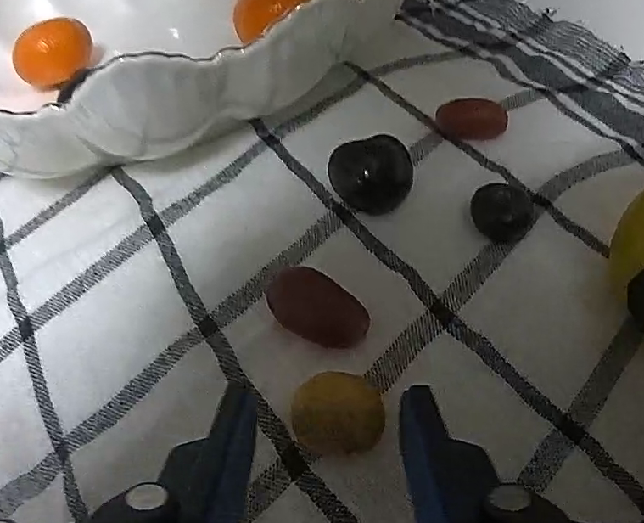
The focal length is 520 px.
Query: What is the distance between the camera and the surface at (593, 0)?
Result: 29.8 cm from the camera.
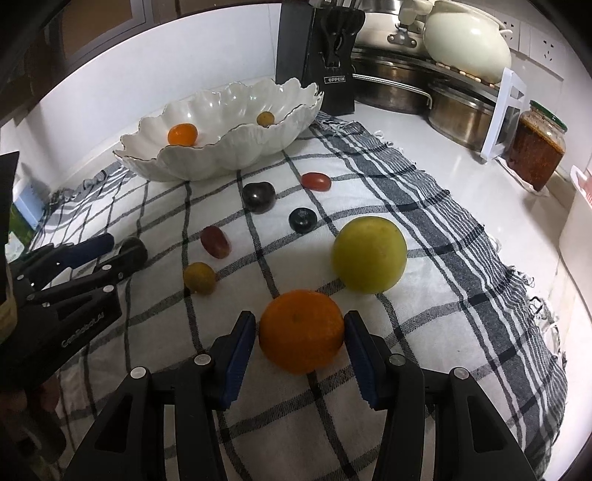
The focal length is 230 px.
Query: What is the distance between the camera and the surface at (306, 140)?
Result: 27.6 cm from the camera.
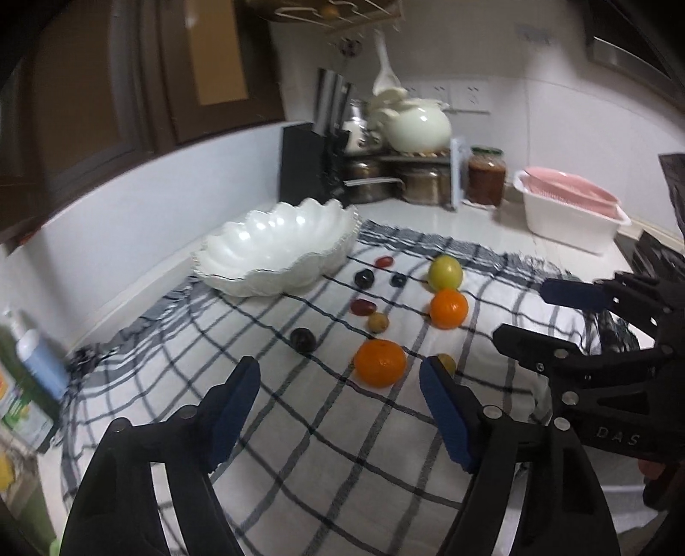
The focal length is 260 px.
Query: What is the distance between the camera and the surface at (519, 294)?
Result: 29.3 cm from the camera.
